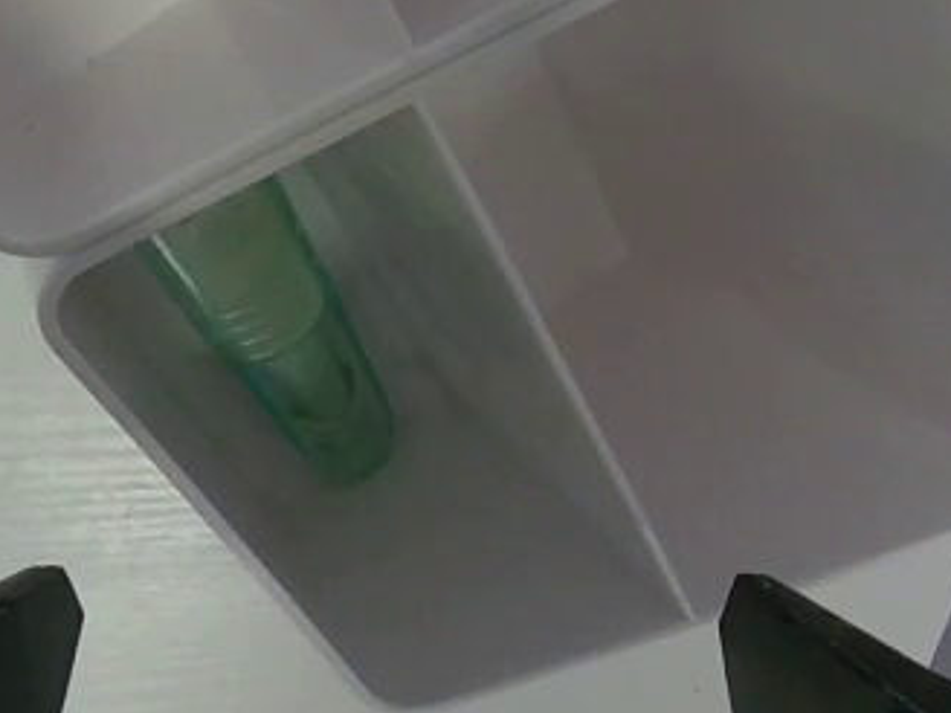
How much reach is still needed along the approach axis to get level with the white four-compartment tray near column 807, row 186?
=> 2.1 inches
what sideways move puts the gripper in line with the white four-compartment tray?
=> 2.3 inches right
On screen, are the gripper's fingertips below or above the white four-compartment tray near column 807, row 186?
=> below
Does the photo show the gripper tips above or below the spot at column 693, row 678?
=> above
